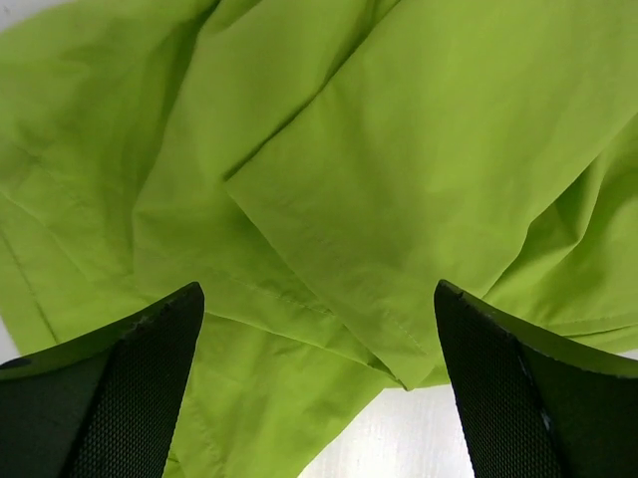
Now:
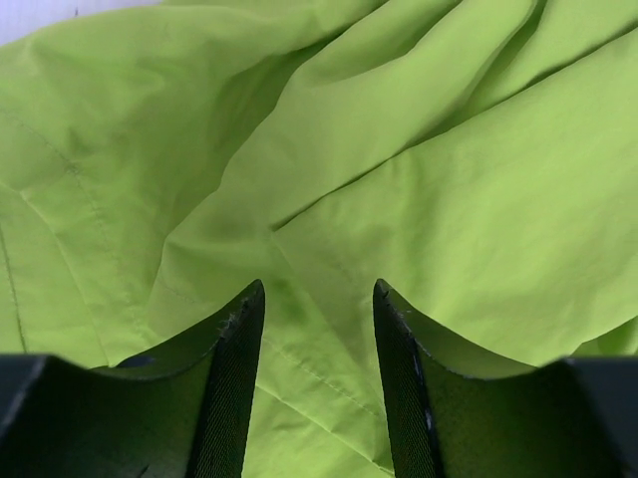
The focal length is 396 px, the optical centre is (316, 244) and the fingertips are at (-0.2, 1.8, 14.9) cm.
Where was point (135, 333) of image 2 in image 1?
[135, 298]
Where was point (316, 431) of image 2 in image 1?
[312, 350]
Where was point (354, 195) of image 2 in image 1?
[292, 136]
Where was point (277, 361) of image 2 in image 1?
[257, 299]
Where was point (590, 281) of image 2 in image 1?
[525, 154]
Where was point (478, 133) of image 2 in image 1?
[385, 39]
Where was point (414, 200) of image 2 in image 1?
[347, 130]
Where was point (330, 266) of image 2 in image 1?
[289, 204]
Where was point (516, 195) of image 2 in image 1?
[434, 90]
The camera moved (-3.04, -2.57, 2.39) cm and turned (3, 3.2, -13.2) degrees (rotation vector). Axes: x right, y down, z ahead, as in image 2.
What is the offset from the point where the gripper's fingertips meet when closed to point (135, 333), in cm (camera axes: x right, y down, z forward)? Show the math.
Match in image 1: (135, 298)
Lens distortion: small
Corrected for the turn = (135, 298) rotated by (-3, -3.2, 13.2) degrees = (96, 274)
Shift in y = 274 - 333 = -59 px
Pixels from centre = 274 - 244 = 30 px
Depth = (focal length * move down - pixels from centre * move ahead) / shift = (396 * (-2.57) - 30 * 2.39) / (-59) = (-1017.72 - 71.7) / (-59) = -1089.42 / (-59) = 18.5 cm
Right of the camera = (x - centre x) * depth / focal length = (135 - 316) * 18.5 / 396 = -8.5 cm
Down from the camera = (y - centre y) * depth / focal length = (333 - 244) * 18.5 / 396 = 4.2 cm
Offset = (right, down, depth) - fingertips = (-8.5, 4.2, 18.5) - (-0.2, 1.8, 14.9) = (-8.3, 2.4, 3.6) cm
Would closing now pinch that exact spot? no
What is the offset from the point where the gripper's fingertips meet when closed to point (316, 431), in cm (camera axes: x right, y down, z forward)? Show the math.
Match in image 1: (312, 350)
Lens distortion: small
Corrected for the turn = (312, 350) rotated by (-3, -3.2, 13.2) degrees = (263, 366)
Shift in y = 366 - 431 = -65 px
Pixels from centre = 366 - 244 = 122 px
Depth = (focal length * move down - pixels from centre * move ahead) / shift = (396 * (-2.57) - 122 * 2.39) / (-65) = (-1017.72 - 291.58) / (-65) = -1309.3 / (-65) = 20.1 cm
Right of the camera = (x - centre x) * depth / focal length = (316 - 316) * 20.1 / 396 = 0.0 cm
Down from the camera = (y - centre y) * depth / focal length = (431 - 244) * 20.1 / 396 = 9.5 cm
Offset = (right, down, depth) - fingertips = (0.0, 9.5, 20.1) - (-0.2, 1.8, 14.9) = (0.2, 7.7, 5.2) cm
Would closing now pinch that exact spot? no
